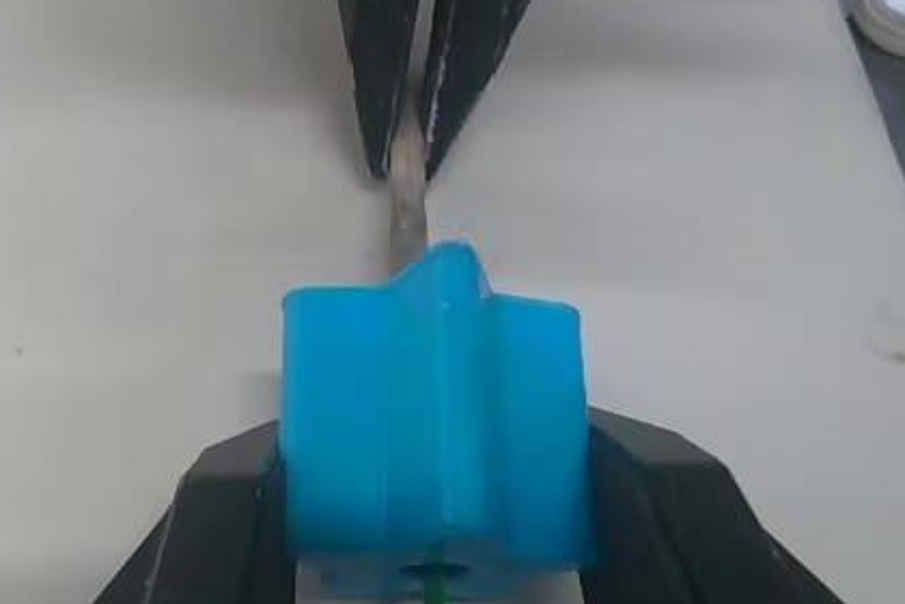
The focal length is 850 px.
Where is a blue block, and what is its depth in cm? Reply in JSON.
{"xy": [434, 430], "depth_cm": 7.8}
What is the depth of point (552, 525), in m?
0.079
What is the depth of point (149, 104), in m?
0.122
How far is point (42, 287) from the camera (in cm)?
10.8
